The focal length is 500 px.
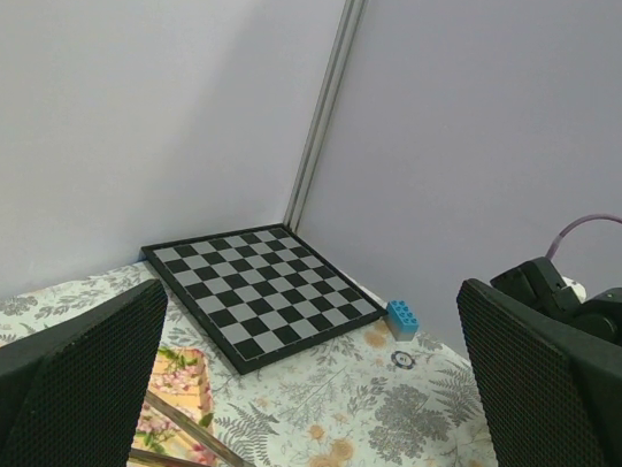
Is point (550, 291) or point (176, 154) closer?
point (550, 291)

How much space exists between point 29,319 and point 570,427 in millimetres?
735

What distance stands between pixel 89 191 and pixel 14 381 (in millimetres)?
704

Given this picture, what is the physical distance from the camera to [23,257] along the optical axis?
0.694 metres

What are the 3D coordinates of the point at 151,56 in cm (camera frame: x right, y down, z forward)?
(-22.1, -24.4, 67.9)

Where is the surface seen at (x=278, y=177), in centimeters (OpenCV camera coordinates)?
(-6.7, -11.7, 103.8)

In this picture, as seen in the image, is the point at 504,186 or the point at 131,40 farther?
the point at 504,186

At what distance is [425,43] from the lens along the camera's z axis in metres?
0.855

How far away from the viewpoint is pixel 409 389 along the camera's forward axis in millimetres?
759

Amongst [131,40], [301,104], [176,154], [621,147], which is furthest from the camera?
[301,104]

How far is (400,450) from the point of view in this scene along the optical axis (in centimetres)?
65.4

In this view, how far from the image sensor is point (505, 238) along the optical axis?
83.8cm

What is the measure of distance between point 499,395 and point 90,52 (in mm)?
648

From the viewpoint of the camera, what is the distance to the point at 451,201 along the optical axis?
890mm

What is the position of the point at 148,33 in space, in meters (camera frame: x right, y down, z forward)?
(-0.218, -0.268, 0.660)

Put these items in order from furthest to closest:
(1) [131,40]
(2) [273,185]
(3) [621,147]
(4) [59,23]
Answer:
(2) [273,185], (3) [621,147], (1) [131,40], (4) [59,23]

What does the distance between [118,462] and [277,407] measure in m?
0.576

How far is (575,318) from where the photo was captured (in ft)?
1.634

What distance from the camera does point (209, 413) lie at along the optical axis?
2.027ft

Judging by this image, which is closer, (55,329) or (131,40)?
(55,329)

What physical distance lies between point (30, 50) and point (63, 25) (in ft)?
0.157

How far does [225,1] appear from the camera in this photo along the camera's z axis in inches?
28.35

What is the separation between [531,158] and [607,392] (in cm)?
78.7
